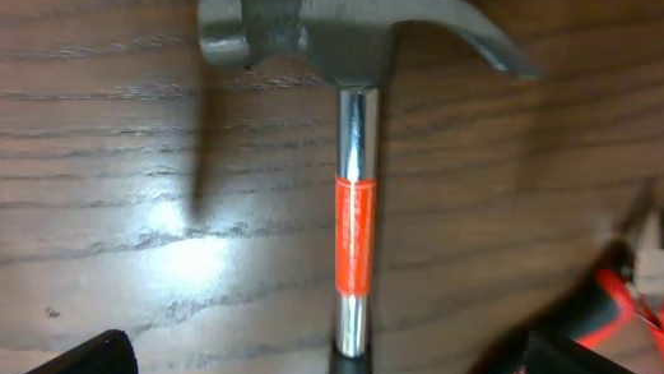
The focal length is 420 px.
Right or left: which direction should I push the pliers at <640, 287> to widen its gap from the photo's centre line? right
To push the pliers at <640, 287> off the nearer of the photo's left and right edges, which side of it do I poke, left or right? left
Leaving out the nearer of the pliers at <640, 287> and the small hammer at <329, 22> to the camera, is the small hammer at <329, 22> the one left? no
